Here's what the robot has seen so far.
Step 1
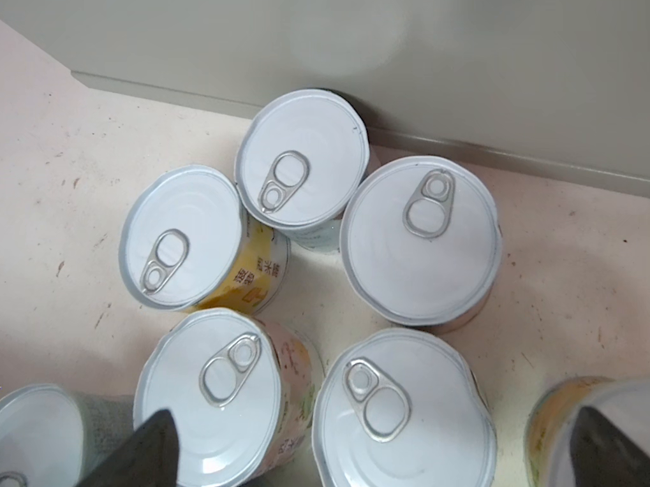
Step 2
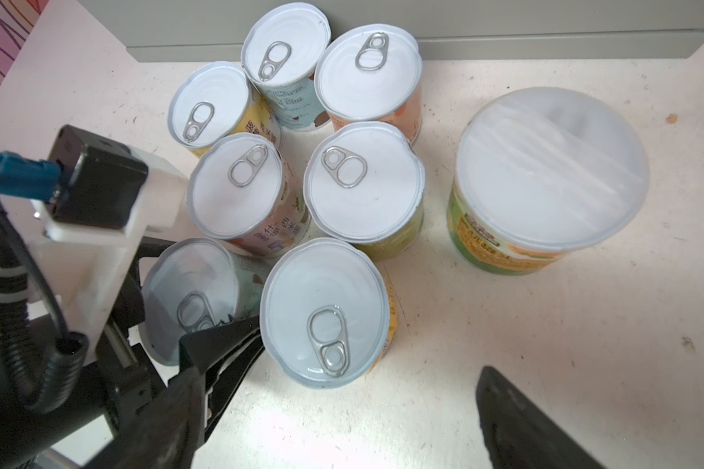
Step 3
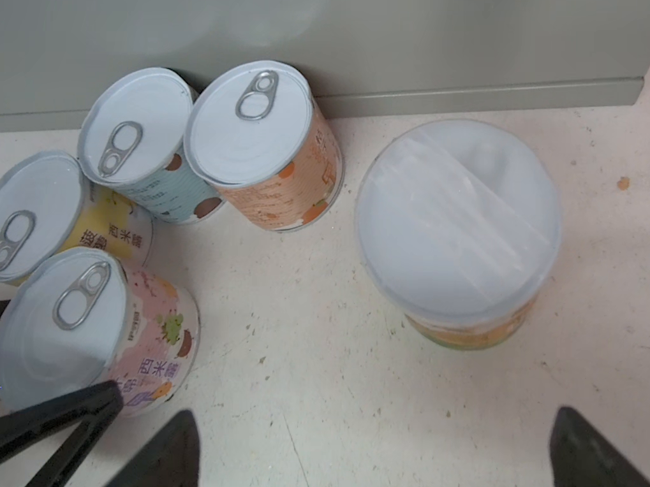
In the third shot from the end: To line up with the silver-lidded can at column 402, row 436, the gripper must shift right.
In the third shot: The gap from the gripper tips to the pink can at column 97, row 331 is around 0.17 m.
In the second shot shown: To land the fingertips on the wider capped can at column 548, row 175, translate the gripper 0.10 m to the right, 0.04 m up and 0.06 m forward.
